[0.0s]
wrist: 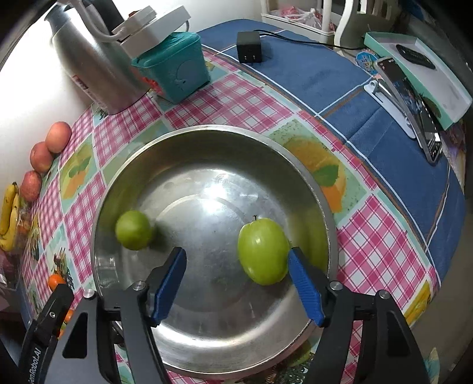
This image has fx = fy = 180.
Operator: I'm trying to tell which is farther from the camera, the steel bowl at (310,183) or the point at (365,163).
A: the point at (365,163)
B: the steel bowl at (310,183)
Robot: A
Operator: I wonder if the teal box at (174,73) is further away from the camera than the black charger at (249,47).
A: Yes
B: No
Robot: B
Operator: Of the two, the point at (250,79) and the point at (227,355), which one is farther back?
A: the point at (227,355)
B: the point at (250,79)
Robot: B
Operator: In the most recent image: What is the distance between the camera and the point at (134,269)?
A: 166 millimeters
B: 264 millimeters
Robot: A
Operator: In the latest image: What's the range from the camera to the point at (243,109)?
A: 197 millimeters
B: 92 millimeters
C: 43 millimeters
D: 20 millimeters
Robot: A
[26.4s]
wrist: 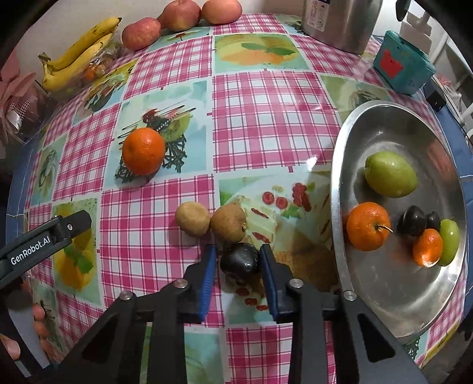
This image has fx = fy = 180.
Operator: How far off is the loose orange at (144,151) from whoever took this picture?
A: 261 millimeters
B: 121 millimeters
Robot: B
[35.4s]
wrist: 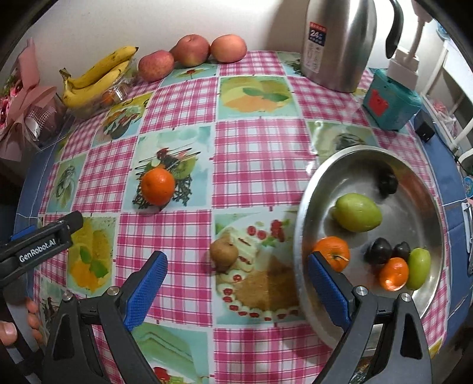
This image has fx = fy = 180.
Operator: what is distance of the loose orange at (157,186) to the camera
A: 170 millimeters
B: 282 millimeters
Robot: A
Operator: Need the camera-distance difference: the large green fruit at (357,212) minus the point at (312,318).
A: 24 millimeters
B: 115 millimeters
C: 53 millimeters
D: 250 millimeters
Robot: A
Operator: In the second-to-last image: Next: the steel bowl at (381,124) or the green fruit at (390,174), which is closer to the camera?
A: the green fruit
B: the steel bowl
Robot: A
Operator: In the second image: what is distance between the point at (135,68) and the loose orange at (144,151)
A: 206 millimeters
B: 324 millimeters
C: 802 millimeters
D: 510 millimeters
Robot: A
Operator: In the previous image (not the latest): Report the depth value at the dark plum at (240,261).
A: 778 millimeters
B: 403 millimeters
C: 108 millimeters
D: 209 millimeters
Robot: C
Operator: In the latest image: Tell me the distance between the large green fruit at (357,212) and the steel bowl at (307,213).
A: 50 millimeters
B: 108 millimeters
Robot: A
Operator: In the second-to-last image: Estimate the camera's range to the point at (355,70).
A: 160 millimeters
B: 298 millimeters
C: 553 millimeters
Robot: A
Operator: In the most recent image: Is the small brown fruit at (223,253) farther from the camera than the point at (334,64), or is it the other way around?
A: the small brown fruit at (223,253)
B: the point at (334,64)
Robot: B
